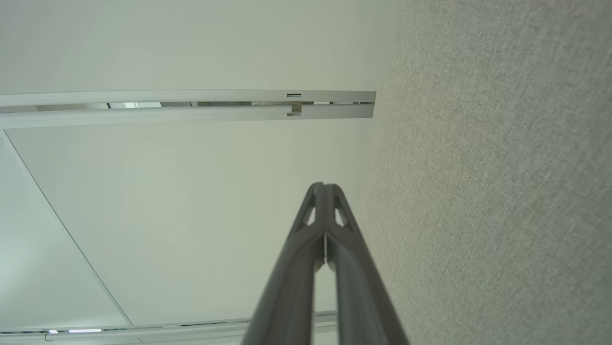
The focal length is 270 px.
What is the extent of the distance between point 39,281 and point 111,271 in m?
0.195

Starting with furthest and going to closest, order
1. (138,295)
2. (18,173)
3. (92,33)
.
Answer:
(138,295) > (18,173) > (92,33)

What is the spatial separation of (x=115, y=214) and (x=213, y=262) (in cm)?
23.5

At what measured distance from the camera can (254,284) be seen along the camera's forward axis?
709 millimetres

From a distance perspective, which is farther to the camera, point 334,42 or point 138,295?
point 138,295

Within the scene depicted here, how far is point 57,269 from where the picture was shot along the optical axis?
0.644 meters

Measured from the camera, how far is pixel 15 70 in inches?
16.66

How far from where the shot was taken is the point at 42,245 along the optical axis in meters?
0.603

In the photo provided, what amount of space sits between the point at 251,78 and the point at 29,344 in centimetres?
104.9

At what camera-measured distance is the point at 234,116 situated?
478mm

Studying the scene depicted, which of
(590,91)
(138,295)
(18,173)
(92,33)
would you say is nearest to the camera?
(590,91)

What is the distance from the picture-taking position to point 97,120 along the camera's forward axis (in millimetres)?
468

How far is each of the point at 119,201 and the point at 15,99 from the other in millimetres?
241

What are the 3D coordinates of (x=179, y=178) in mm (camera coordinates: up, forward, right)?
(-12, 539, -250)

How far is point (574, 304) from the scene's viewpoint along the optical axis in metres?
0.124

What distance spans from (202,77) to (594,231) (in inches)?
19.17

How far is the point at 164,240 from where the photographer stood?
0.617m

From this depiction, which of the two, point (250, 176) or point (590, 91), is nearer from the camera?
point (590, 91)

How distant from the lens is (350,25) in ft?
1.420

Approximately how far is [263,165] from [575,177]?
0.464 metres

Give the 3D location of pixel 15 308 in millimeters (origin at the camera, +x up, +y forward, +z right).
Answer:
(-370, 712, -790)

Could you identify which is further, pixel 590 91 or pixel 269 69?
pixel 269 69

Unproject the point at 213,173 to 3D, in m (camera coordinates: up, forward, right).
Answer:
(-0.001, 0.538, -0.182)
